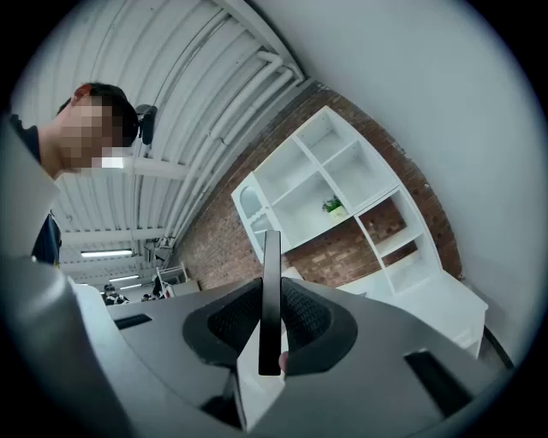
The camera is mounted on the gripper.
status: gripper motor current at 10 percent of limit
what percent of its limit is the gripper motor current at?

10 percent

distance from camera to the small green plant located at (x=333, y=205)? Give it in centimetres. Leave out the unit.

79.3

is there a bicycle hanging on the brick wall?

no, there isn't one

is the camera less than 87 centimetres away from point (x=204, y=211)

no

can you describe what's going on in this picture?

it's a tilted fisheye view of an indoor space with a white shelving unit against a brick wall and a white ceiling with pipes and lights. a person with dark hair is on the left with their face pixelated. dark gripper parts fill the lower middle of the view.

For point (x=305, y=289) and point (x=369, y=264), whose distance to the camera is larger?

point (x=369, y=264)

